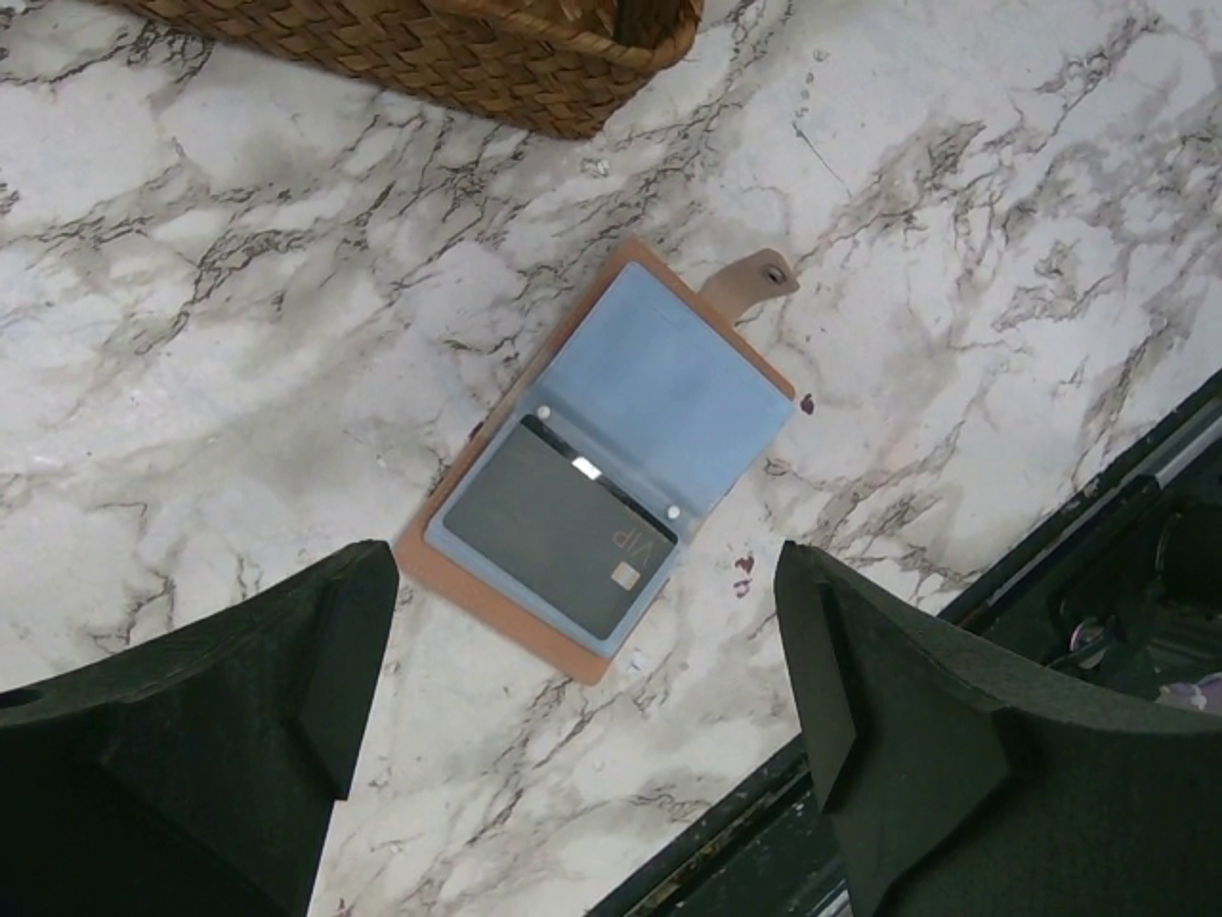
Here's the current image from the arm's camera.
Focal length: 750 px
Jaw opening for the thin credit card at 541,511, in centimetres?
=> 5.3 centimetres
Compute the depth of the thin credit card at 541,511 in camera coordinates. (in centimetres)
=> 29.5 centimetres
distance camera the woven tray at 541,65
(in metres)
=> 0.231 metres
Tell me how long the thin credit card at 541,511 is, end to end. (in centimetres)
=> 8.4 centimetres
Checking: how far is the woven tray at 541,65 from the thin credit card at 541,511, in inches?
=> 6.1 inches
